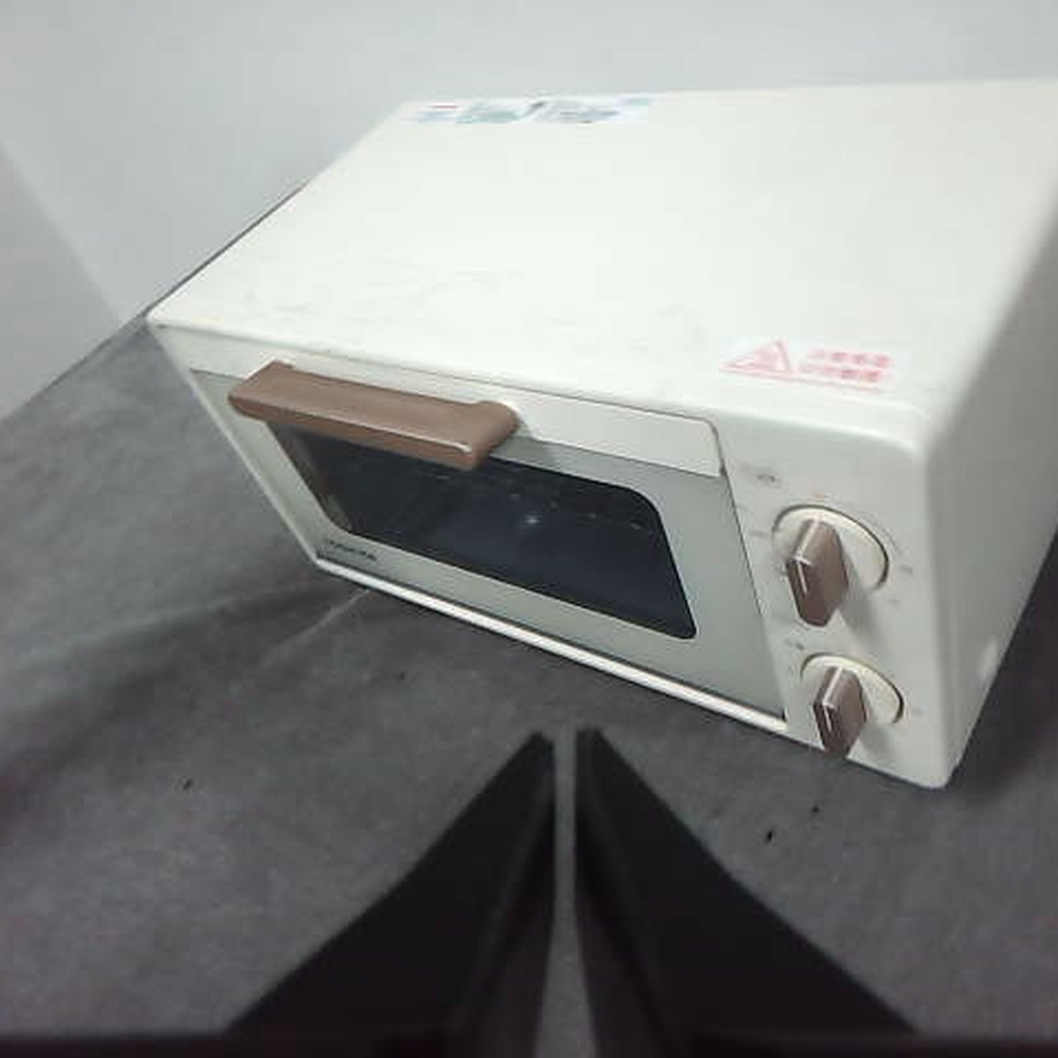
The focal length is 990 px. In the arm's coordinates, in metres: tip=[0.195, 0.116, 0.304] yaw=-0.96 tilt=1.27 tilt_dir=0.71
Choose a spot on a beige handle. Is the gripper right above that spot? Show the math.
Beige handle: at (457, 435)
Going straight down, the gripper lands: below the image
Error right in the image: about -0.062 m
Error up in the image: about 0.208 m
Image right, in the arm's axes = (cos(yaw), sin(yaw)) = (cos(-0.96), sin(-0.96)) = (0.574, -0.819)
Image up, in the arm's axes = (-sin(yaw), cos(yaw)) = (0.819, 0.574)
Move = error right * image right + error up * image up = -0.062 * (0.574, -0.819) + 0.208 * (0.819, 0.574) = (0.135, 0.170) m
New position = tip + move = (0.195, 0.116) + (0.135, 0.170) = (0.330, 0.286) m
Length of the move = sqrt(0.135^2 + 0.170^2) = 0.217 m
Lined up (within 0.02 m)? 0.217 >= 0.02, so no
